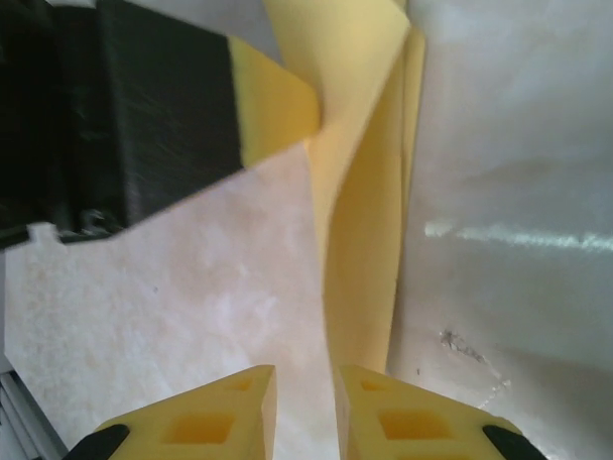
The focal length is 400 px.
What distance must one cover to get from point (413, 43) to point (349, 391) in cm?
9.8

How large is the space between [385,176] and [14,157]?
0.096 m

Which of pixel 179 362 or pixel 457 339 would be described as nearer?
pixel 457 339

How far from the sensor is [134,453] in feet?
0.189

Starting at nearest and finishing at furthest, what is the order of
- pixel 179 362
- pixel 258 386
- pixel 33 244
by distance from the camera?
pixel 258 386, pixel 179 362, pixel 33 244

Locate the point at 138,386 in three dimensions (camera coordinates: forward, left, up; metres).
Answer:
(0.241, 0.104, -0.097)

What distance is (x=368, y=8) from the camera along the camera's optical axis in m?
0.126

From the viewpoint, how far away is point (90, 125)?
0.096 metres

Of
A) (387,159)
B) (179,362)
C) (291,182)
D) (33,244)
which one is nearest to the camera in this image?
(387,159)

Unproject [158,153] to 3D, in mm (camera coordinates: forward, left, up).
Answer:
(97, 36, 19)

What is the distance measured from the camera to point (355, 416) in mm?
69

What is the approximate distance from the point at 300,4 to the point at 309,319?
11.6 centimetres

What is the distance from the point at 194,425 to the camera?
0.068 meters

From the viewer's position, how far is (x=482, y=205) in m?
0.104

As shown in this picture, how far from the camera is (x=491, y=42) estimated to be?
103mm

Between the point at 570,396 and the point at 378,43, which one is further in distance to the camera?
the point at 378,43

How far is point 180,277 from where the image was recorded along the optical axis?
8.18 inches

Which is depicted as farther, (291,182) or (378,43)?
(291,182)

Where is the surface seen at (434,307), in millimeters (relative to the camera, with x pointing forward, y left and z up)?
(113, -36, -22)

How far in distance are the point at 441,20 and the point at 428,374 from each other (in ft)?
0.332

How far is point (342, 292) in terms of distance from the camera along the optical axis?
0.444 ft

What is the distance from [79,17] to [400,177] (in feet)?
0.303

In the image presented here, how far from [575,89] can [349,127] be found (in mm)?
63
